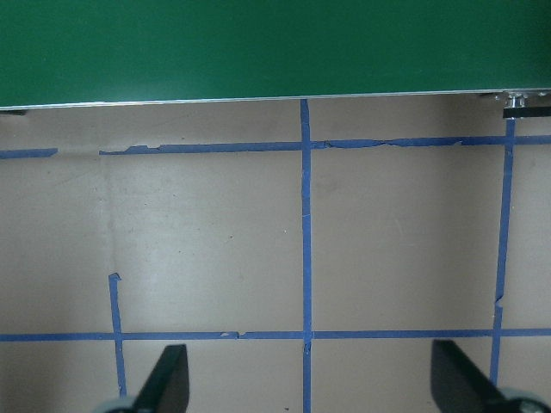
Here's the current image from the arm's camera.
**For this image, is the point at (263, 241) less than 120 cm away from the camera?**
Yes.

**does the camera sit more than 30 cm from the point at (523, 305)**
Yes.

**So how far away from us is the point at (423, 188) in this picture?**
48.1 cm.

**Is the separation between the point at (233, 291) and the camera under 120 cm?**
Yes.

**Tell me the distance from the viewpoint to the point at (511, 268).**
49.3 cm.

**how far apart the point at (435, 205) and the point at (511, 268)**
12.6 cm.

